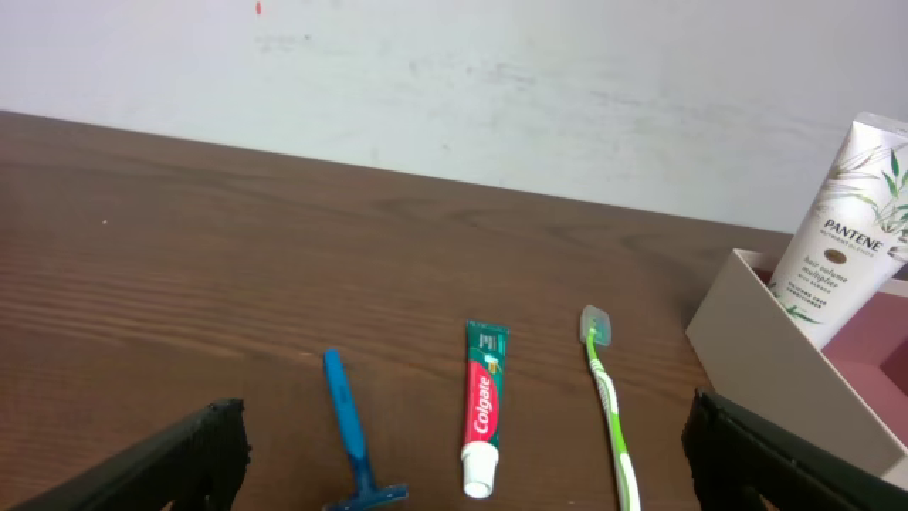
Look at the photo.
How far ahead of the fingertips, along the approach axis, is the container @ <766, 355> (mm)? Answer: 180 millimetres
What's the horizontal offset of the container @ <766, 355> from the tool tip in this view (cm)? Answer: 21.1 centimetres right
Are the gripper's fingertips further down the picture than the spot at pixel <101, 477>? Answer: no
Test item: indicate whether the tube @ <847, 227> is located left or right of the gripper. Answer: right
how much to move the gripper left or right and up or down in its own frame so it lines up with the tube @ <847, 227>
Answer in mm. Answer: 254 millimetres right and 42 millimetres down
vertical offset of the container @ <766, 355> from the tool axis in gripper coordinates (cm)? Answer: 12.5 centimetres down
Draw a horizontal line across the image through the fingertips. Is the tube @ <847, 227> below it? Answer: no
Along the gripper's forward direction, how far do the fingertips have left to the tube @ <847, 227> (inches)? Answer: 8.1 inches
